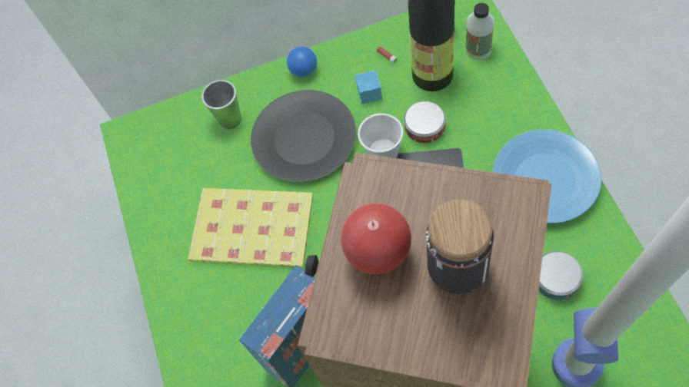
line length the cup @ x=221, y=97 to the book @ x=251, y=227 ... 0.30 m
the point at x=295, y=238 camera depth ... 1.47 m
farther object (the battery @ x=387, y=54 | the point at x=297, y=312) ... the battery @ x=387, y=54
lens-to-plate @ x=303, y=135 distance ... 1.58 m
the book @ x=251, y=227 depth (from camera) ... 1.49 m
